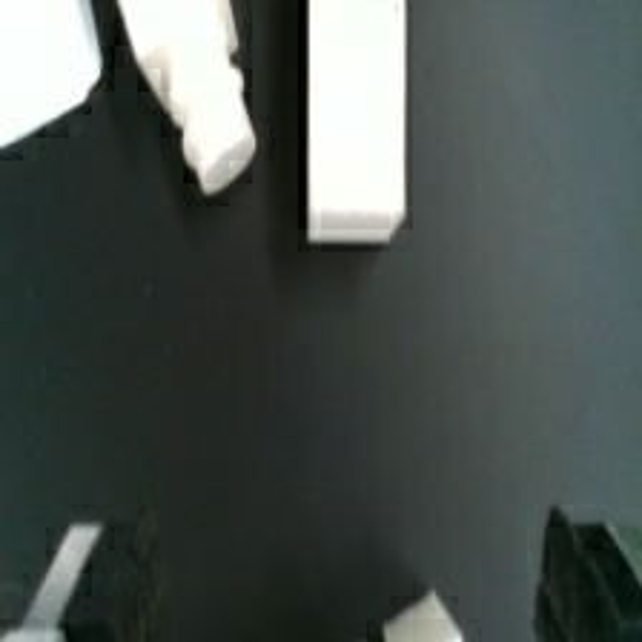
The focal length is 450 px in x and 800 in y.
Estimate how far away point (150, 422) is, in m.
0.17
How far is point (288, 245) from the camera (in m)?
0.17
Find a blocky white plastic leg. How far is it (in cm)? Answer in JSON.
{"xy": [356, 47], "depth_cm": 14.5}
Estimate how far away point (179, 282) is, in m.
0.17
